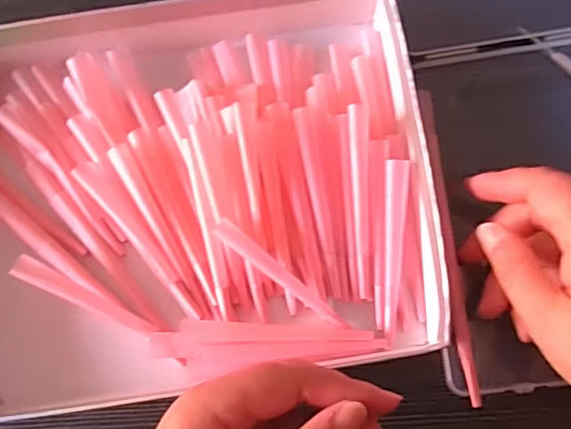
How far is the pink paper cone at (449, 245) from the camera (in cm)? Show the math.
Edge pixels: (422, 91), (473, 408)
Real span ~ 18.5 cm
Apparent span = sqrt((473 - 422)**2 + (408 - 91)**2) = 321 px
Focal length ~ 560 px
Distance = focal length * real span / apparent span = 560 * 18.5 / 321 = 32.3 cm
